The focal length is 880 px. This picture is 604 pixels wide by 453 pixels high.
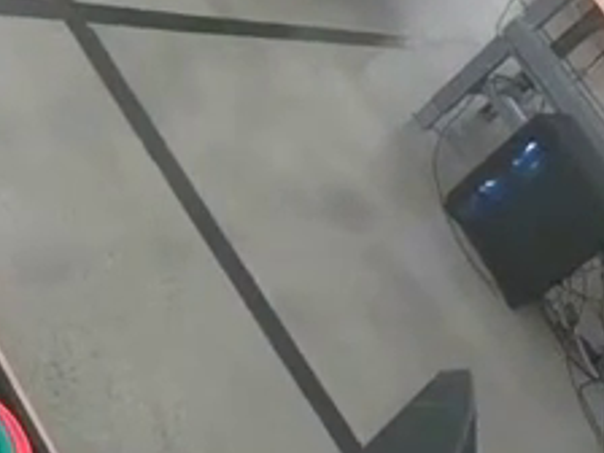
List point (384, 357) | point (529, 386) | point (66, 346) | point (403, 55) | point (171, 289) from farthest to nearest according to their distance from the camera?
point (403, 55) > point (529, 386) > point (384, 357) > point (171, 289) > point (66, 346)

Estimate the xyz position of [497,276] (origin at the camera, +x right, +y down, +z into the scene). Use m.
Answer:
(0.711, 0.180, 3.088)

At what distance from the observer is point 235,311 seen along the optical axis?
215.2cm

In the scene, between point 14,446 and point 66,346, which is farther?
point 66,346

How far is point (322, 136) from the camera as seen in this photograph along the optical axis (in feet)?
9.636

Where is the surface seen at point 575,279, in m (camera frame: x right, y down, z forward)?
(1.034, 0.197, 3.171)

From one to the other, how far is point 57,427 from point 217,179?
942mm

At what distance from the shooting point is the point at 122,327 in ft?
6.242

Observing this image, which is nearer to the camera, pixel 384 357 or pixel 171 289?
pixel 171 289

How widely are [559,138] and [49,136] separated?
1631 mm

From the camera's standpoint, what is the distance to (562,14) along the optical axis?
3149 mm

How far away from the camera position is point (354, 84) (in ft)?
10.892

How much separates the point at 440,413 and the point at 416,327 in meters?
2.527

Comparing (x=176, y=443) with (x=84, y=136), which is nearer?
(x=176, y=443)

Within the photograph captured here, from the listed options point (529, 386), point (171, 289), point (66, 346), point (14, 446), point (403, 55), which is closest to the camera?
point (14, 446)

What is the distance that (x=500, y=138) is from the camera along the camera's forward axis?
135.63 inches

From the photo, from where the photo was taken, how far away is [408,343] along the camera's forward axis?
250.1 centimetres

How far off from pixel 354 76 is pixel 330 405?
1581mm

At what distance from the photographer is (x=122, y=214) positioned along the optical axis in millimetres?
2123

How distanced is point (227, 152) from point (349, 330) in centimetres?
61.7

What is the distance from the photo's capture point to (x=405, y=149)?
3.272m

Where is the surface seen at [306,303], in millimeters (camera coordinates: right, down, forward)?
(18, 205, 2327)

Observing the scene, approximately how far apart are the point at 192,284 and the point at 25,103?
56.9 cm
